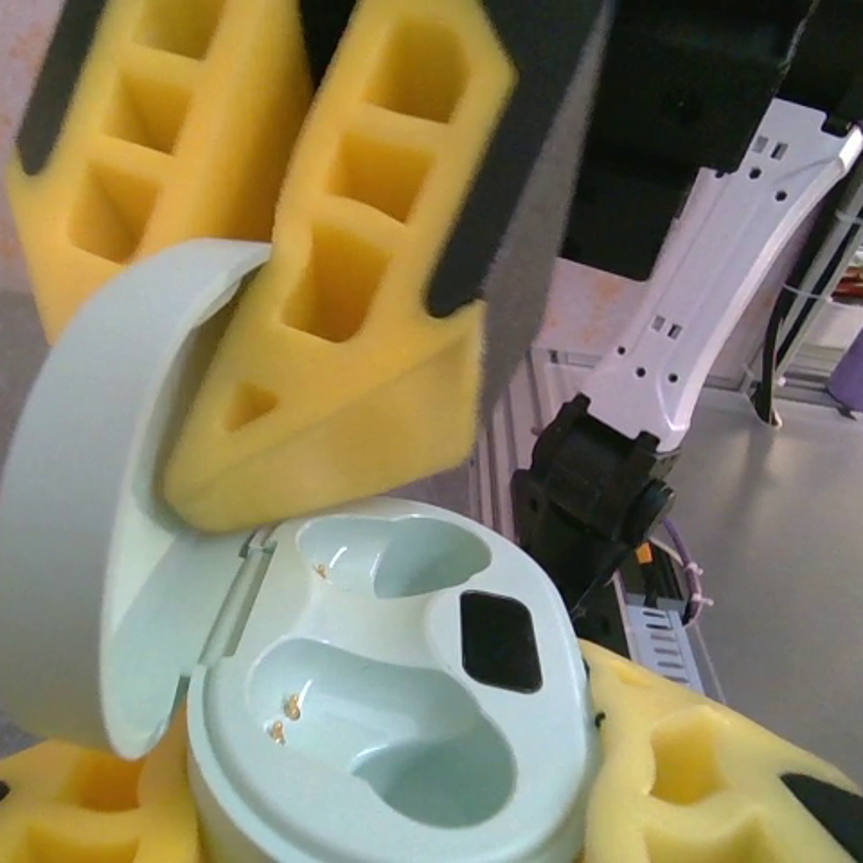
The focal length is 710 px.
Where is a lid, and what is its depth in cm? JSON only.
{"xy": [96, 621], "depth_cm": 5.2}
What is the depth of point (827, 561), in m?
0.59
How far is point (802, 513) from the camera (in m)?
0.63
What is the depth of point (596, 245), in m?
0.12
